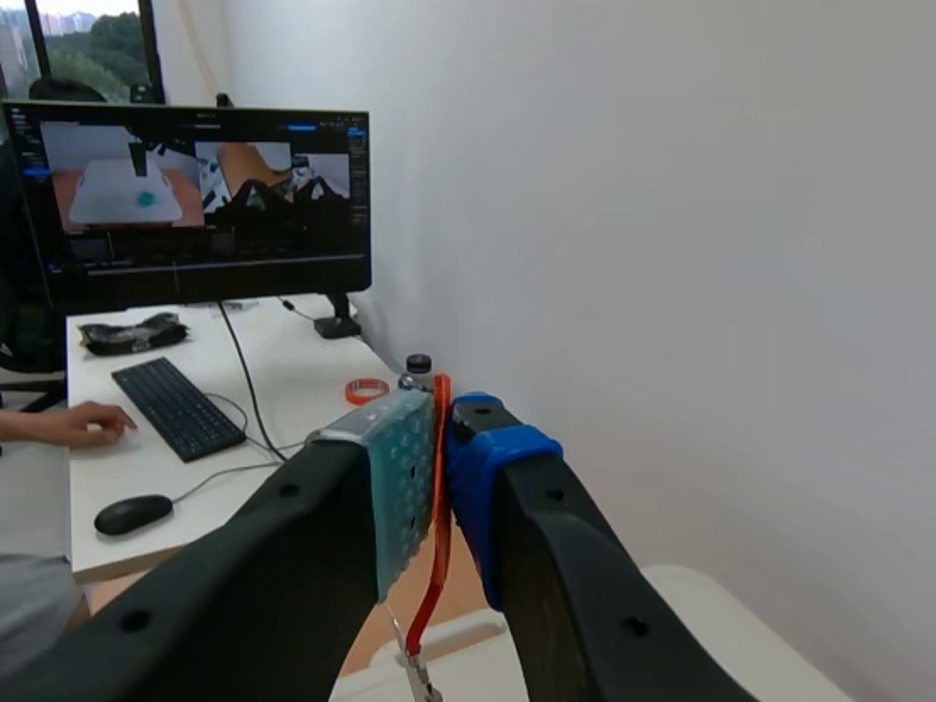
Which side edge of the frame is the keyboard located at (x=197, y=430) closest to: left or right?
(A) left (B) right
Answer:
(A) left
The mouse lands on which side, right or left, if the image is flipped side-to-side?
(A) right (B) left
Answer:
(A) right
If the image were mistakenly rotated a full 360 degrees, which side of centre would the monitor land on, right or left?
(A) left (B) right
Answer:
(A) left
To hold on to the mouse with a single half-width crop, which side should I cut away, right or left?
(A) left (B) right
Answer:
(B) right
Would the keyboard located at (x=197, y=430) get closer to the centre if the camera's view shifted right?
(A) yes (B) no
Answer:
(B) no
